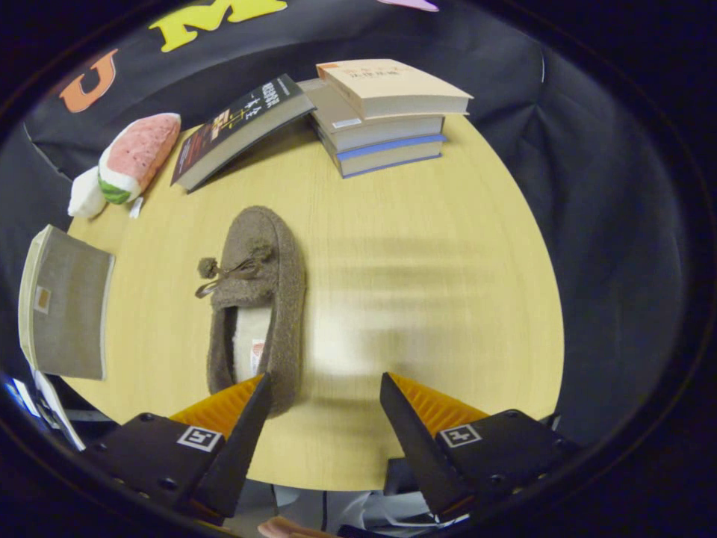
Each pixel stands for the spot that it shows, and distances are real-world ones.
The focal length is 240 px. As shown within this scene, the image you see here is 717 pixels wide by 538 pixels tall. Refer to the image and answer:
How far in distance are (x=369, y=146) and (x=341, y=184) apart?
7.3 centimetres

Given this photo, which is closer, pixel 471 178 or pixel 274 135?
pixel 471 178

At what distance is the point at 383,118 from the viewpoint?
0.245 m

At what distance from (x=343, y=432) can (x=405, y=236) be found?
0.829 ft

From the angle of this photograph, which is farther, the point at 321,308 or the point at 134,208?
the point at 134,208

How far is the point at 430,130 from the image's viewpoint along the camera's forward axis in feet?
0.903

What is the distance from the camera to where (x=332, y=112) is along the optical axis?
0.260 meters

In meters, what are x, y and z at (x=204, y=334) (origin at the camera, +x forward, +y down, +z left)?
(0.228, 0.087, 0.177)

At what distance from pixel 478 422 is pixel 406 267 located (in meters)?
0.204

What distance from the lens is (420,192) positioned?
29.8 cm

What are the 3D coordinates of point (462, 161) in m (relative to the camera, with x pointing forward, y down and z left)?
(0.319, -0.193, -0.170)

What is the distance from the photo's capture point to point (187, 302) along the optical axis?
0.242m

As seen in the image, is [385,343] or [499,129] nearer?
[385,343]

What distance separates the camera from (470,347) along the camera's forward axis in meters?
0.222

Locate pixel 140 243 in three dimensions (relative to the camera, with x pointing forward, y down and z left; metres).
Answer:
(0.282, -0.053, 0.367)

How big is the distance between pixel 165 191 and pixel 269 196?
250mm

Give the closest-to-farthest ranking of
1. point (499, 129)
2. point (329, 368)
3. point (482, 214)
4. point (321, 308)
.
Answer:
point (329, 368) → point (321, 308) → point (482, 214) → point (499, 129)

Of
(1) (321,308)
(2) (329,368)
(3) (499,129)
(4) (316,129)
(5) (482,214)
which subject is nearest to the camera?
(2) (329,368)

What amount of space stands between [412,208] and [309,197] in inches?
5.28

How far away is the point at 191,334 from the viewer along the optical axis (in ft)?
0.744

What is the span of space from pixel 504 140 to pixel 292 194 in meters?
0.794

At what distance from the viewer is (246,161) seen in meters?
0.340

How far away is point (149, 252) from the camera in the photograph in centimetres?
27.4
